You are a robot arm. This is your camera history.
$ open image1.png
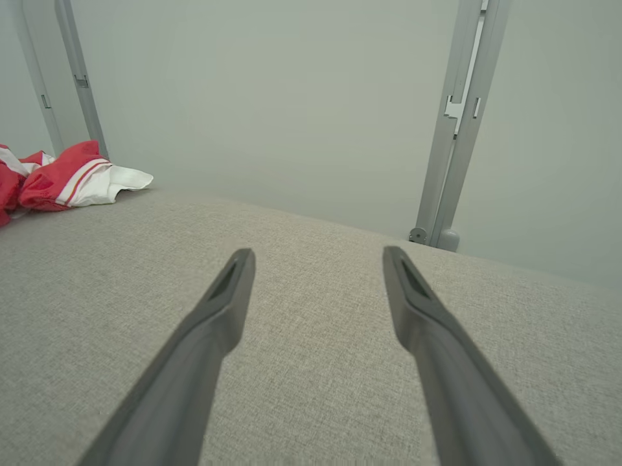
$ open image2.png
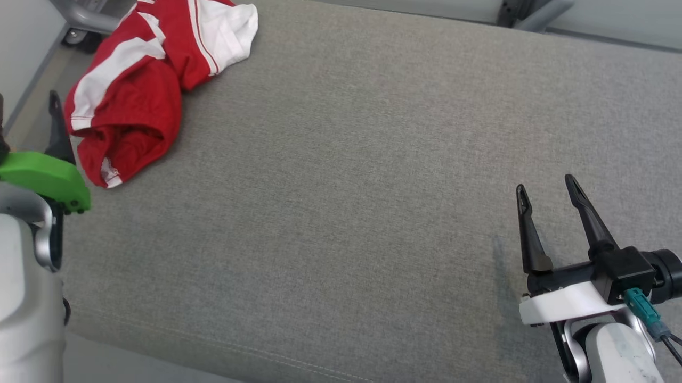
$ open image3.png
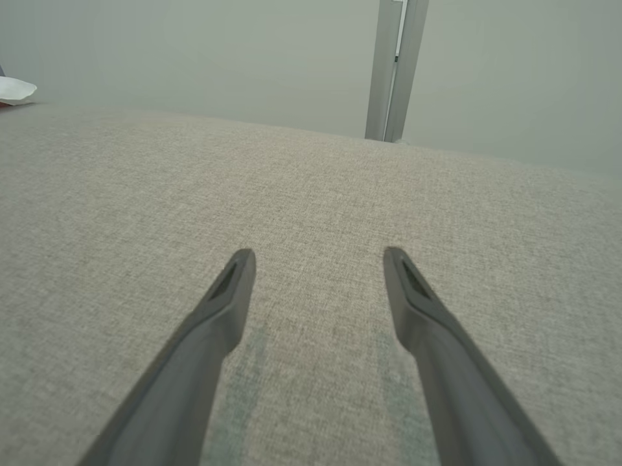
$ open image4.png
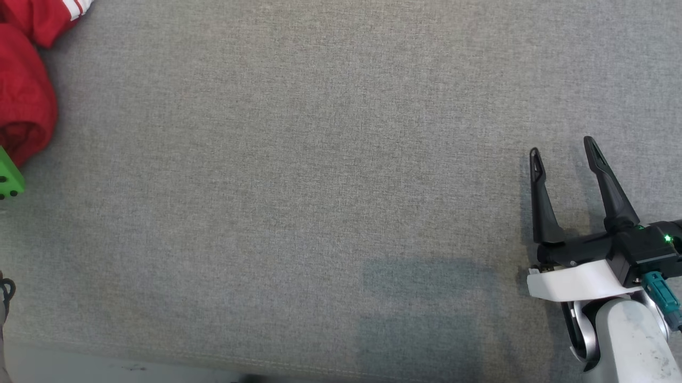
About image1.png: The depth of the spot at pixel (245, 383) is nineteen centimetres.
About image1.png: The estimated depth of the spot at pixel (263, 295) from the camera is twenty-six centimetres.
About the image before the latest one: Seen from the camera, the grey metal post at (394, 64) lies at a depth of fifty centimetres.
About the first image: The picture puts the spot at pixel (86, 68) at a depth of eighty centimetres.
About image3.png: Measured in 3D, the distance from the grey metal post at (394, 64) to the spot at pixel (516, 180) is thirty-five centimetres.
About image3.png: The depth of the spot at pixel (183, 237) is sixteen centimetres.
